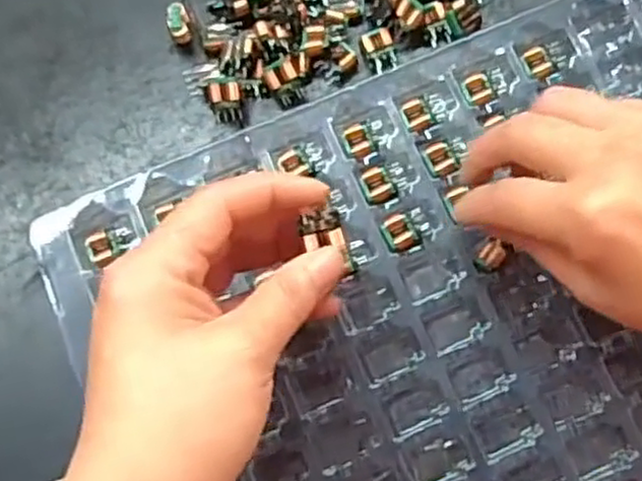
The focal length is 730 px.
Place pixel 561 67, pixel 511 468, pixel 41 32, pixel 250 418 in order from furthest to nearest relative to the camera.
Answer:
pixel 41 32 > pixel 561 67 > pixel 511 468 > pixel 250 418

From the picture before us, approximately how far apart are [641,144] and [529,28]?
0.432 ft

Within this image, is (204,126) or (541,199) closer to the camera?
(541,199)

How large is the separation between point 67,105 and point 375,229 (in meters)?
0.16

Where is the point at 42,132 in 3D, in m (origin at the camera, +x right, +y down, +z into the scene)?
(-0.132, -0.052, 0.365)

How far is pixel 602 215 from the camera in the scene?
220mm

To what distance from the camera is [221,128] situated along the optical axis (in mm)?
355

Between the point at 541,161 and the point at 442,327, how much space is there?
102 mm

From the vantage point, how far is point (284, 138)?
34.2cm

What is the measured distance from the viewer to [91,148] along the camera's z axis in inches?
14.17

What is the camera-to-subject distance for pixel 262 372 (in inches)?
9.12

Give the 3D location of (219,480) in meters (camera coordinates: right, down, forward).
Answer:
(-0.029, 0.071, 0.221)

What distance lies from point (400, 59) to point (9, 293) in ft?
0.69

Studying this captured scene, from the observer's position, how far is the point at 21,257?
13.81 inches

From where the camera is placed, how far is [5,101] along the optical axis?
371 mm

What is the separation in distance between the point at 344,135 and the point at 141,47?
0.367 ft

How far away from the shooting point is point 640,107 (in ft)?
0.80

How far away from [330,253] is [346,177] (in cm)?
7.5

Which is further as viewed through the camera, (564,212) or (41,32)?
(41,32)

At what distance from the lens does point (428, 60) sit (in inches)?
13.67

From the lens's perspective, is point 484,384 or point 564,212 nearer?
point 564,212

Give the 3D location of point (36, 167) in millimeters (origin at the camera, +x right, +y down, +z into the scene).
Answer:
(-133, -34, 361)

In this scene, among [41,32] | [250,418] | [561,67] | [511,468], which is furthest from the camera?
[41,32]
